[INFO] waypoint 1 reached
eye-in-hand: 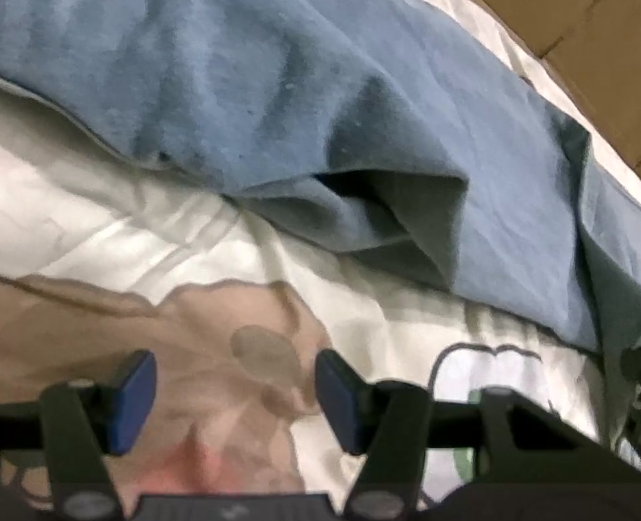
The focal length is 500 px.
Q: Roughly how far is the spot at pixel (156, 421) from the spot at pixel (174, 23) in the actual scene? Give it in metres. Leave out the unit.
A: 0.136
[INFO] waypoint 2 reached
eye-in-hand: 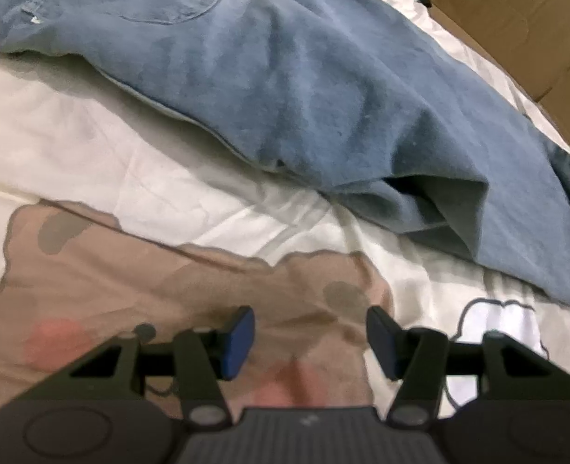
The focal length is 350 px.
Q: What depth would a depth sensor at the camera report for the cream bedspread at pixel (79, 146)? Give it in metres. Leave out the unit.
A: 0.169
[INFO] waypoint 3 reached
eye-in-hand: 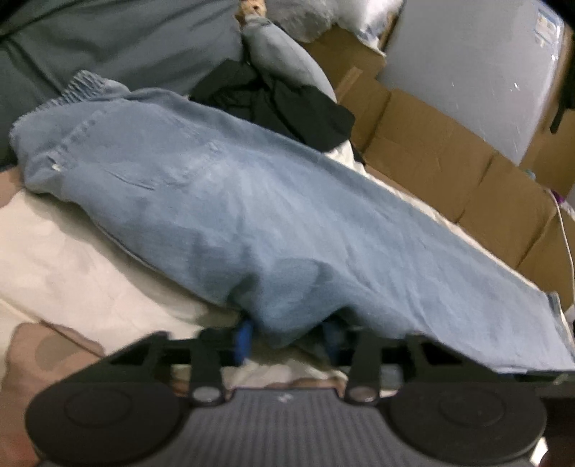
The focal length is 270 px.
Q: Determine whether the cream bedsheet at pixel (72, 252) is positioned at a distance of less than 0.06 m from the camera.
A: no
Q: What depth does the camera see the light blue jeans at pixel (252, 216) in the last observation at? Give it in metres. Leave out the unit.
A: 0.218
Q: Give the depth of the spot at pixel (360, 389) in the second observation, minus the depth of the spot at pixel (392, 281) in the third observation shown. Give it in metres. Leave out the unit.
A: -0.071
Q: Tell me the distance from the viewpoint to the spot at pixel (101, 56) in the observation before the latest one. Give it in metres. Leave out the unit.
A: 0.159
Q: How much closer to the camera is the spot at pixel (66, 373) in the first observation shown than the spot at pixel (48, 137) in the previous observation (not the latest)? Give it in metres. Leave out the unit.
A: 0.027
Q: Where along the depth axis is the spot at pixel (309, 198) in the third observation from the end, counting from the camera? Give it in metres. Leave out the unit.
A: 0.181
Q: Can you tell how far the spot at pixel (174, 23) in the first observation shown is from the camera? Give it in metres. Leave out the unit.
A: 0.152
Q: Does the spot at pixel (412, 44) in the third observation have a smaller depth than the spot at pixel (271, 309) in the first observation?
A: no
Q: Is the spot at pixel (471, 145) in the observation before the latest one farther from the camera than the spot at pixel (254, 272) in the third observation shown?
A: yes
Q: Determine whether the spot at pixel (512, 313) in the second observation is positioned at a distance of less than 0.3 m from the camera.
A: yes
